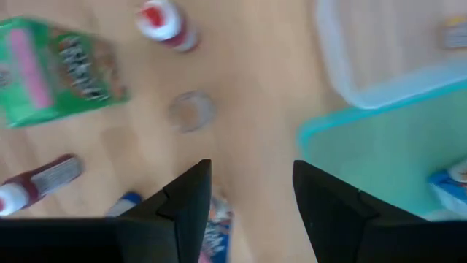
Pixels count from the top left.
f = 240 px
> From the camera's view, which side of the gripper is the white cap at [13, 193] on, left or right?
Left
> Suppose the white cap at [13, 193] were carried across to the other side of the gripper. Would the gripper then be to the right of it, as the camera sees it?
No
